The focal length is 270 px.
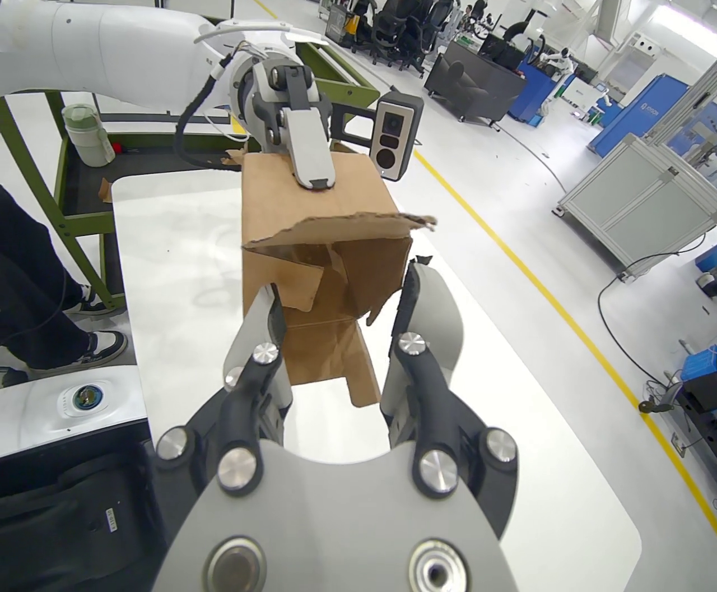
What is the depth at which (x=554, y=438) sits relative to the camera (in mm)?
441

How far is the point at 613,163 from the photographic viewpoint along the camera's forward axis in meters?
2.275

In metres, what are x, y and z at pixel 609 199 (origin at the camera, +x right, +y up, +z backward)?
(2.584, 0.852, -2.361)

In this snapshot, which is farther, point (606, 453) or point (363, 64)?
point (363, 64)

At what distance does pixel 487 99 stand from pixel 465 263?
315.5 cm

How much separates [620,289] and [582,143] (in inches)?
170.21

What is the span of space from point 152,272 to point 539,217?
3.144m

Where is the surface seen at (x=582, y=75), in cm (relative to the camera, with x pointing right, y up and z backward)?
(477.7, 421.2, -469.3)

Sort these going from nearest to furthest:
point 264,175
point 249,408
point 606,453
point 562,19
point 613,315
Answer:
point 249,408
point 264,175
point 606,453
point 613,315
point 562,19

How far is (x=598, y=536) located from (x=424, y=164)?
2583 mm

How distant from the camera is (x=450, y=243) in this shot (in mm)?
1825

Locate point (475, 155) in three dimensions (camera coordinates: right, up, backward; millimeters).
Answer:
(1524, 1521, -2968)

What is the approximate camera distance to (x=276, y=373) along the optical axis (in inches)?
3.26

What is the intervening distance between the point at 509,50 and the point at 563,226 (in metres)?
2.413

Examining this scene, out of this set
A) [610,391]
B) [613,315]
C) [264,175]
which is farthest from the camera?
[613,315]

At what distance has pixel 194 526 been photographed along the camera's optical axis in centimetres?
5.0

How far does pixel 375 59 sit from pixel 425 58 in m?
1.180

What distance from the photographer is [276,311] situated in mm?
110

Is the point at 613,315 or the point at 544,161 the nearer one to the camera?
the point at 613,315

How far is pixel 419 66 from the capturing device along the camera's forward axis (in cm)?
408.3

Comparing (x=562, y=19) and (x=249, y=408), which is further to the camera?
(x=562, y=19)

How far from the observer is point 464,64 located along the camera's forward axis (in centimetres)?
325.2

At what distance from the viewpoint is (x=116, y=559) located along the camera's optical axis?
42.6 cm
